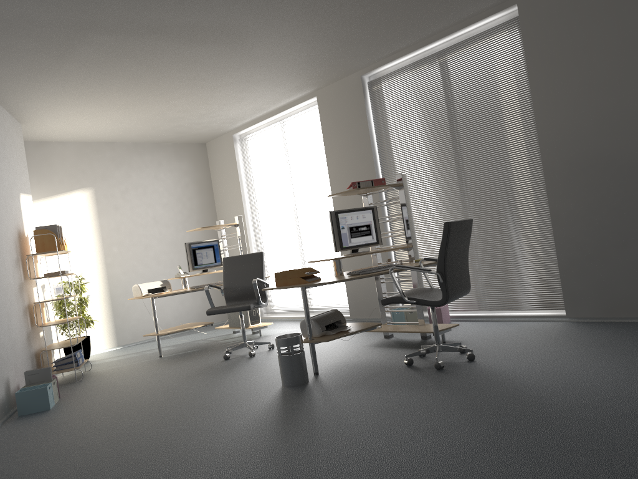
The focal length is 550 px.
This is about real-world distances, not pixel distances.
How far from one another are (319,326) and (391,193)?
2505 millimetres

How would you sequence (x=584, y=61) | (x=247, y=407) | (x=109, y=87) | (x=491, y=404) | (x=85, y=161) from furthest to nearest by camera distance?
(x=85, y=161)
(x=109, y=87)
(x=584, y=61)
(x=247, y=407)
(x=491, y=404)

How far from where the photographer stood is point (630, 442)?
2.33 meters

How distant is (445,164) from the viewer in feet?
19.3

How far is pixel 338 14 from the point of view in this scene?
484cm

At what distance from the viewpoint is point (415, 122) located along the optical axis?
6110 mm

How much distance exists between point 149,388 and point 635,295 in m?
4.21

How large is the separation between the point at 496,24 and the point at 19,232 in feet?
17.3

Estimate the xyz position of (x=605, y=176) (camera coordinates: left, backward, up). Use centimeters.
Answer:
(-241, -465, 53)

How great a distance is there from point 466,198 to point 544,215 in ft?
2.81

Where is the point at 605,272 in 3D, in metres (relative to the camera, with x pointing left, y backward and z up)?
(-2.45, -4.73, -0.28)

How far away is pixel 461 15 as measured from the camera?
5.30 metres

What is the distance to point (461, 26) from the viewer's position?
549 cm

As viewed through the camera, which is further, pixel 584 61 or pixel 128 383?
pixel 128 383

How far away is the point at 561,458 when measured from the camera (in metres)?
2.27

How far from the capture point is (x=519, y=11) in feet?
16.5

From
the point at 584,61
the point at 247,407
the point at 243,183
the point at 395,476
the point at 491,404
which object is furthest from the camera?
the point at 243,183

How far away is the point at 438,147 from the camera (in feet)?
19.5

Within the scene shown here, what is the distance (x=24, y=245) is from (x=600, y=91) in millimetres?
5832

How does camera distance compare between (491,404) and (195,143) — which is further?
(195,143)

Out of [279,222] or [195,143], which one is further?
[195,143]

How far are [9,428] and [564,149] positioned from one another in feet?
16.7

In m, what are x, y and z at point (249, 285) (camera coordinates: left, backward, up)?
(0.76, -6.04, -0.50)
